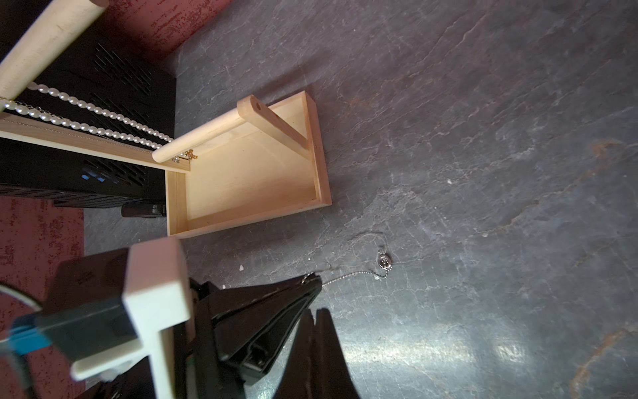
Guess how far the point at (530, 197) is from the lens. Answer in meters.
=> Roughly 0.232 meters.
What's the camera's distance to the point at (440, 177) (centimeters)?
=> I'd say 26.7 centimeters.
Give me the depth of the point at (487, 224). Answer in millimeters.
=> Roughly 244 millimeters.
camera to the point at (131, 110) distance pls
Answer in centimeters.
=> Close to 40.3 centimeters.
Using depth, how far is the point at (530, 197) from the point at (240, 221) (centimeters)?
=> Looks like 35.3 centimeters.
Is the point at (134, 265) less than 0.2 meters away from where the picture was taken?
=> Yes.
